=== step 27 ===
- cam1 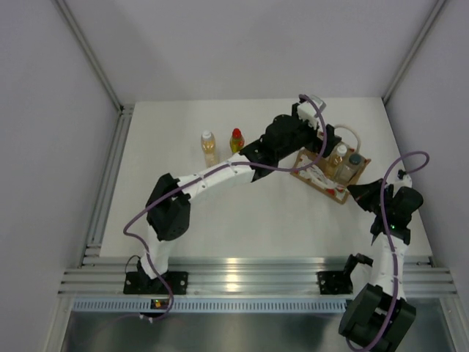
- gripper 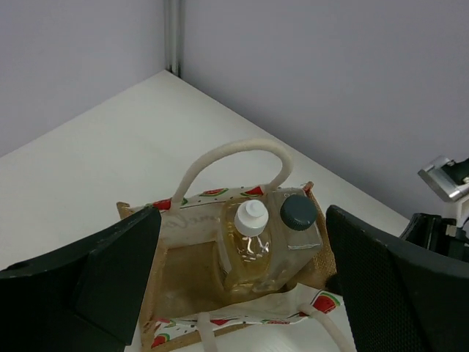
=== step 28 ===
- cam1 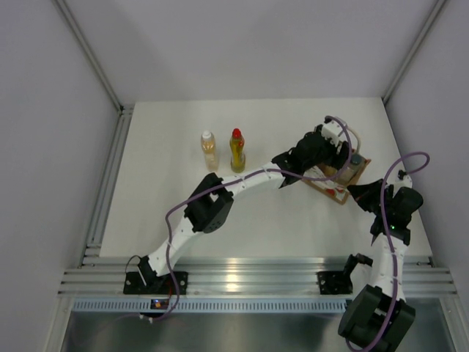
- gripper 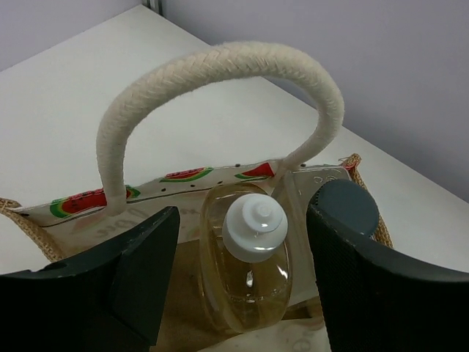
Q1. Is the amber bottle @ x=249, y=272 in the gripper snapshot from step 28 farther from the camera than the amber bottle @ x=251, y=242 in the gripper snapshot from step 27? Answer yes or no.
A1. No

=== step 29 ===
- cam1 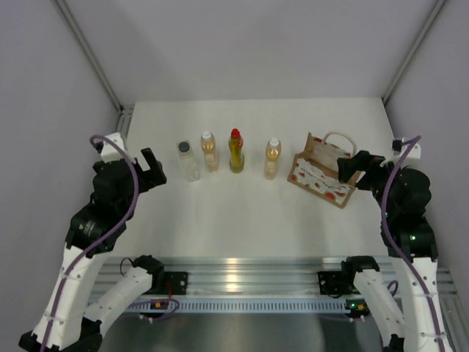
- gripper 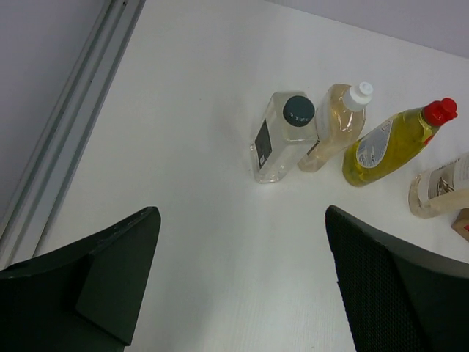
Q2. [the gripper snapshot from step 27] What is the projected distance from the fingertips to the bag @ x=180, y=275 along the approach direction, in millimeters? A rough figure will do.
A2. 68 mm

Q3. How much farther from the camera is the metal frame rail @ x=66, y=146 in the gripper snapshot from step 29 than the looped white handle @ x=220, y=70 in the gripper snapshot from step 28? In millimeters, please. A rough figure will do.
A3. 381 mm

